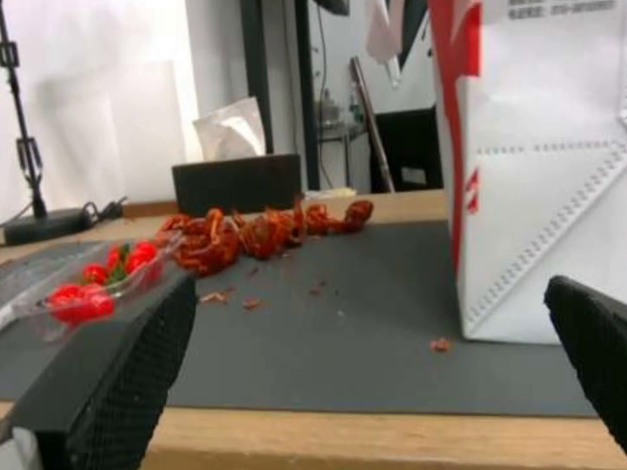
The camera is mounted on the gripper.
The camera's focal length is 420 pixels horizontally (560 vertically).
How far from the camera would you say pixel column 96, row 69 is? Tell me briefly.
Roughly 949 mm.
Measure pixel column 330, row 34 to pixel column 476, row 62, straight line. Tell me briefly.
approx 2635 mm
Pixel column 258, row 3 is how far from the camera? Tell me briefly.
990 mm.
